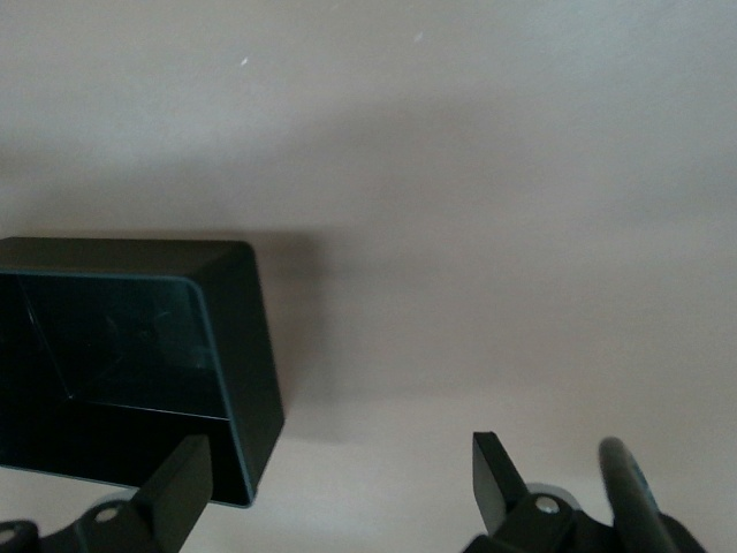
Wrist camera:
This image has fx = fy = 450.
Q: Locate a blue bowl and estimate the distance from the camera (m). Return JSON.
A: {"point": null, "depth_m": null}
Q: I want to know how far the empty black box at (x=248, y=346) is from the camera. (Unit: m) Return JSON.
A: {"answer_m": 0.384}
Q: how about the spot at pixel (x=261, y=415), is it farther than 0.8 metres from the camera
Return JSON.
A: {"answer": false}
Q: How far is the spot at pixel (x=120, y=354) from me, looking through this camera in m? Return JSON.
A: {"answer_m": 0.468}
